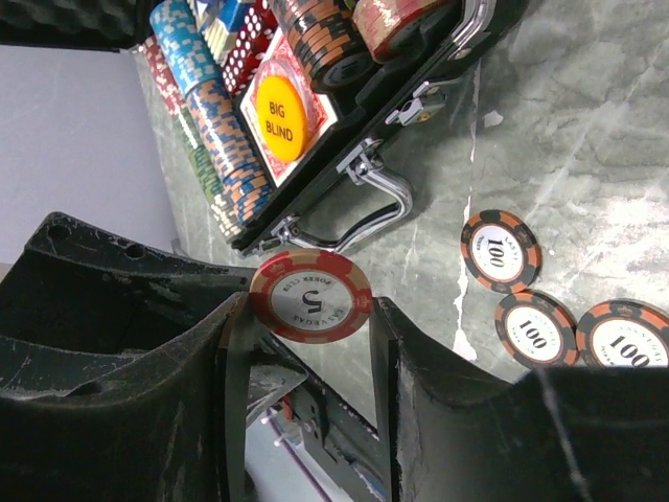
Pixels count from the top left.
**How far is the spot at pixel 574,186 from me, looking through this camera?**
About 0.170 meters

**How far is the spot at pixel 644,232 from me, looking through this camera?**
About 0.156 meters

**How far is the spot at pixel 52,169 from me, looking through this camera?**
About 0.557 meters

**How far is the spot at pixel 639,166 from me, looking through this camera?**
About 0.150 meters

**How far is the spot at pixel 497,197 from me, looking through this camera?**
About 0.200 meters

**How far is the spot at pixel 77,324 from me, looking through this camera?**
About 0.182 meters

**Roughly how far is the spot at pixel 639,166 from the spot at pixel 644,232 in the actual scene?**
About 0.023 meters

